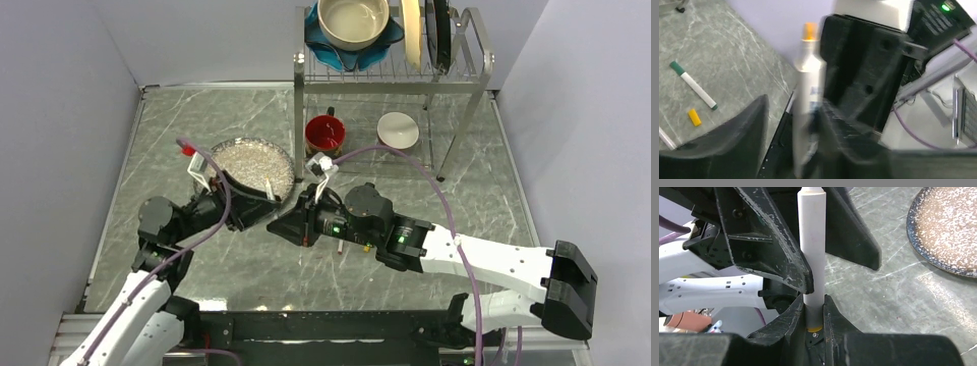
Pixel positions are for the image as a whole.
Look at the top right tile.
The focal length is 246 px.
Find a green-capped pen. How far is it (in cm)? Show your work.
Location: (694, 86)
Edge pixels: (671, 62), (716, 108)
Apparent span = sqrt((716 - 671)^2 + (108 - 62)^2) = 64 px
Real span: about 12.4 cm
Depth = focal length * real span / apparent span = 246 * 12.4 / 64 = 47.7 cm
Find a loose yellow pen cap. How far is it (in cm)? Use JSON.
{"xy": [694, 117], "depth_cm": 43.1}
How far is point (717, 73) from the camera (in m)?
0.553
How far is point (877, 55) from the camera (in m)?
0.168
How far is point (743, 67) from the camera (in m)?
0.636
